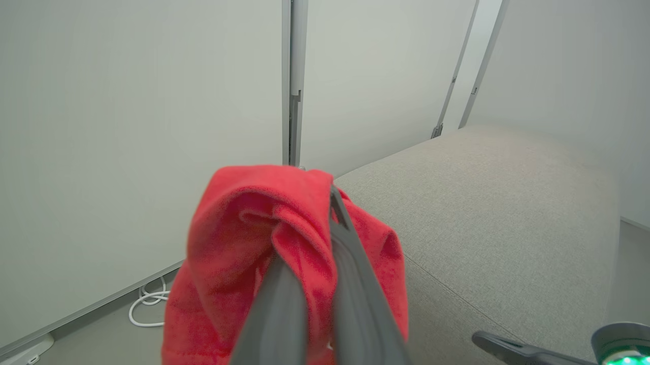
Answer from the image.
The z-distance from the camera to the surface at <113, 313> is 60.9 cm.
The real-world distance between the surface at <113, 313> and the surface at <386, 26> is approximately 116.2 cm.
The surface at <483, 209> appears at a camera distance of 49.5 cm.
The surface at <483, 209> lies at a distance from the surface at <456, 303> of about 22.2 cm.
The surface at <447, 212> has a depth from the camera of 47.9 cm.
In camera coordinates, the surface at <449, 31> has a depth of 108.4 cm.
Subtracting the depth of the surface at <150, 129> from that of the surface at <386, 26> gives 32.2 cm.
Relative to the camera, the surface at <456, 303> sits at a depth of 36.0 cm.
